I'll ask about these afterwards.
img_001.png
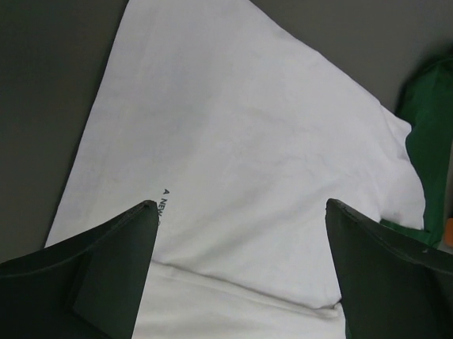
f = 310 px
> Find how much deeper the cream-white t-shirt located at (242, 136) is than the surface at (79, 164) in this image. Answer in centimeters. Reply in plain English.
The cream-white t-shirt located at (242, 136) is 7.2 cm farther back.
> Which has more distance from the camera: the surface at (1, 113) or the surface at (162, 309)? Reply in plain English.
That's the surface at (162, 309).
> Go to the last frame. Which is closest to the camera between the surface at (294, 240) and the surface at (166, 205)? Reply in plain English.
Pretty sure it's the surface at (166, 205).
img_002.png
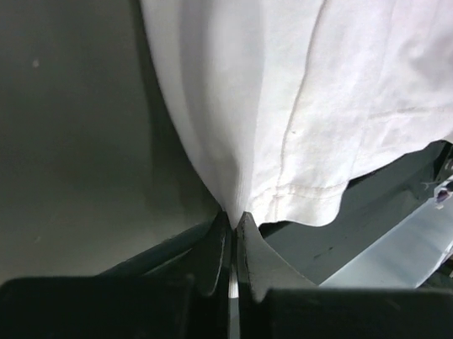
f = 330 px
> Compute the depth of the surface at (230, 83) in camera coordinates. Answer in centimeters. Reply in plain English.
Maybe 11.3 cm.
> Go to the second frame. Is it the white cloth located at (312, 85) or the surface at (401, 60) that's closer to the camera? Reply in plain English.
the white cloth located at (312, 85)
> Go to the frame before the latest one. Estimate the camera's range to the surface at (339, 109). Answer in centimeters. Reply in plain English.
36.1 cm.
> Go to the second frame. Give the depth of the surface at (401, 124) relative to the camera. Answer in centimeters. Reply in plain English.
The surface at (401, 124) sits about 20.9 cm away.
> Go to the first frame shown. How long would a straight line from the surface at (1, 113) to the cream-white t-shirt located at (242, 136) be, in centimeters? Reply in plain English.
I get 18.3 cm.
